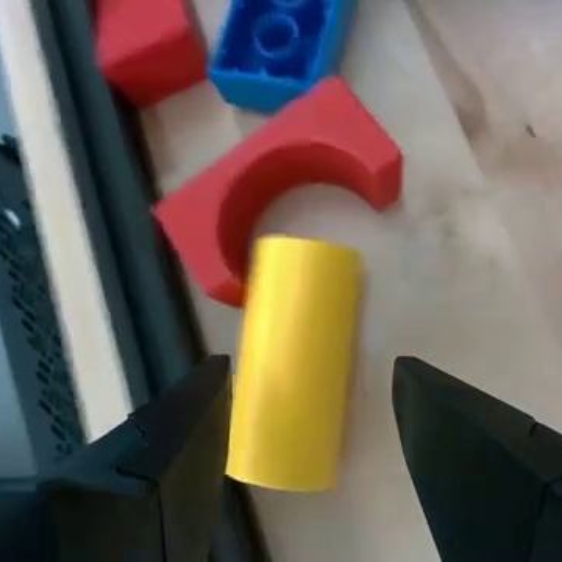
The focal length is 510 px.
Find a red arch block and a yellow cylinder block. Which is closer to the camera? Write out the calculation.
Red arch block: pixel (277, 186), depth ≈ 15.0 cm
Yellow cylinder block: pixel (295, 359), depth ≈ 12.3 cm
Depths: 12.3 < 15.0
Closer: yellow cylinder block
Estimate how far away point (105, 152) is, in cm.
15.6
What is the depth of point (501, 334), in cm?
13.9
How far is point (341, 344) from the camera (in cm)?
12.9
